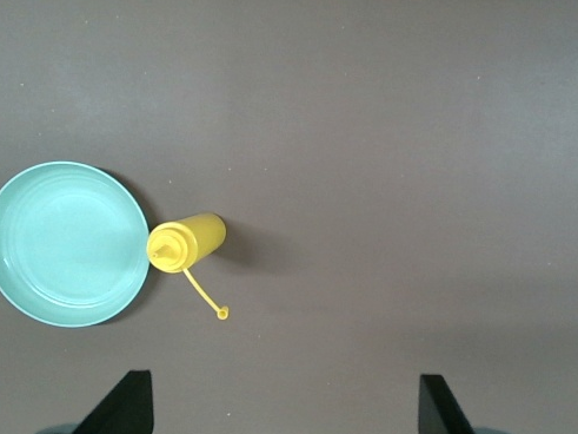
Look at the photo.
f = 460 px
What is the lateral distance, with direction, from the gripper tips to the yellow squeeze bottle @ (177,244)? Tell me briefly.
Answer: Approximately 11.5 centimetres left.
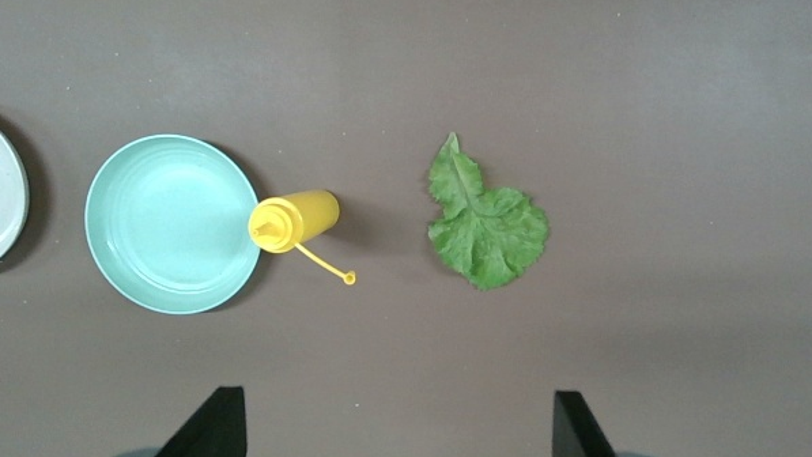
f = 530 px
What is the lateral distance, with direction, from the gripper tips to the yellow squeeze bottle @ (282,222)? Tell me briefly.
Answer: Approximately 11.6 centimetres left.
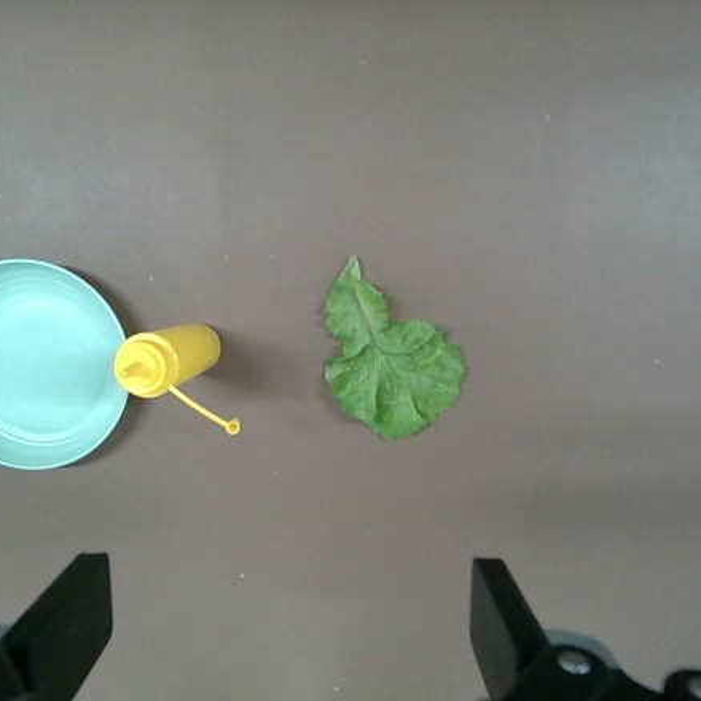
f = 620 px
What is the lateral distance, with direction, from the gripper tips to the leaf @ (399,375)? Tell me briefly.
Answer: Approximately 7.2 centimetres right.
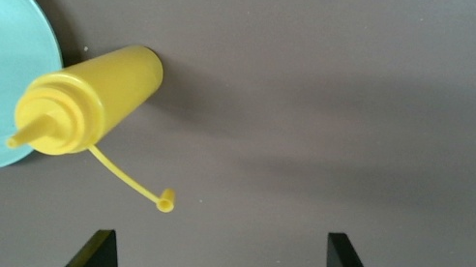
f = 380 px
What is the lateral distance, with direction, from the gripper tips to the yellow squeeze bottle @ (70,106)? Tell me briefly.
Answer: Approximately 8.2 centimetres left.
